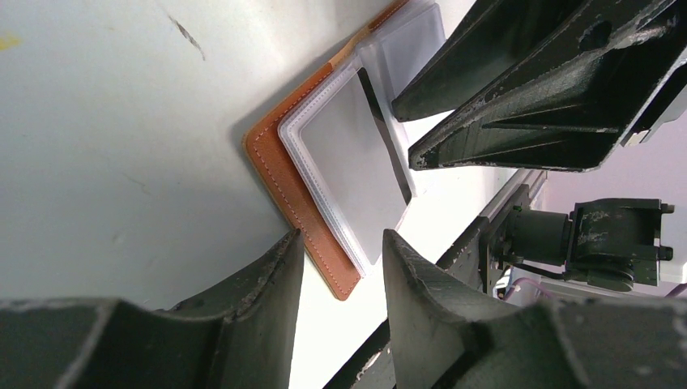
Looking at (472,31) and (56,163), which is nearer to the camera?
(56,163)

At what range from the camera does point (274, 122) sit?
5.17 inches

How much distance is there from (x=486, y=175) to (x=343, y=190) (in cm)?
25.8

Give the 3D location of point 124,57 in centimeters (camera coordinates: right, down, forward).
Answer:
(-6.1, -3.8, 9.5)

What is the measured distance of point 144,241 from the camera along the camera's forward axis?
0.103 m

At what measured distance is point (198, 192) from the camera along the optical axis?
0.115 meters

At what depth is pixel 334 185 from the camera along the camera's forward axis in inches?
6.14

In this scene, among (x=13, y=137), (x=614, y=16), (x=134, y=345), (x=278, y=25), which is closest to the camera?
(x=134, y=345)

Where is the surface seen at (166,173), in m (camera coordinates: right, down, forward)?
(-0.055, -0.007, 0.106)

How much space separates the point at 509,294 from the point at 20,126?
516 mm

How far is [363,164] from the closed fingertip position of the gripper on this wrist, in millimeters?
40

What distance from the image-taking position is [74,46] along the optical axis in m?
0.086

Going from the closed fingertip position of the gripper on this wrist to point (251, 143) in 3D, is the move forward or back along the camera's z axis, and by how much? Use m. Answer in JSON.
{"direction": "back", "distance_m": 0.025}

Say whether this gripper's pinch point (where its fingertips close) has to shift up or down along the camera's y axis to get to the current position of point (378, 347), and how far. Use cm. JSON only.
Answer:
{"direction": "down", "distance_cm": 7.9}

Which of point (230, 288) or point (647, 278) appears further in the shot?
point (647, 278)

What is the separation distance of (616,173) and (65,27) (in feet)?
2.501

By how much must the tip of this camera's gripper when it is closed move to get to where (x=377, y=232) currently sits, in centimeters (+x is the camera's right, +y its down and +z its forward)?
(1.8, 0.2, 3.6)

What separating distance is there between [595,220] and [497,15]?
0.309 m

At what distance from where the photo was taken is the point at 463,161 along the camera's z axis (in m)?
0.160

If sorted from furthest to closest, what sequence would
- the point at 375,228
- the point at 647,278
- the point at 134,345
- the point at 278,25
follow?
1. the point at 647,278
2. the point at 375,228
3. the point at 278,25
4. the point at 134,345

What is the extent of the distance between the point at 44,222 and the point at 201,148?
0.046 meters

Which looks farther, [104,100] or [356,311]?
[356,311]

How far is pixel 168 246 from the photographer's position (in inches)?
4.30

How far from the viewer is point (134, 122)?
9.8cm

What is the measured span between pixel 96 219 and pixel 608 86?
0.592 ft

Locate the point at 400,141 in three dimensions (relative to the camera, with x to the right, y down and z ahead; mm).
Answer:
(31, -30, 192)

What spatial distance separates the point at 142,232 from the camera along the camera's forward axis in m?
0.103
